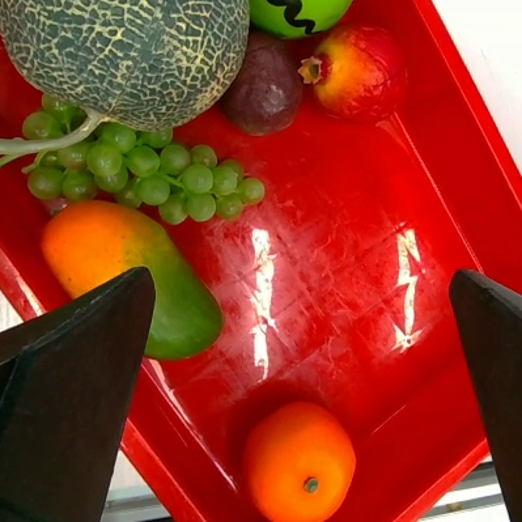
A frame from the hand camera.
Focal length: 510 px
[request] how wide the red fruit located at [355, 69] is (centimetres)? Return JSON.
[reply] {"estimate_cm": 6.0}
[request] which is deeper the netted melon or the red fruit located at [355, 69]
Return JSON.
[reply] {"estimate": "red fruit"}
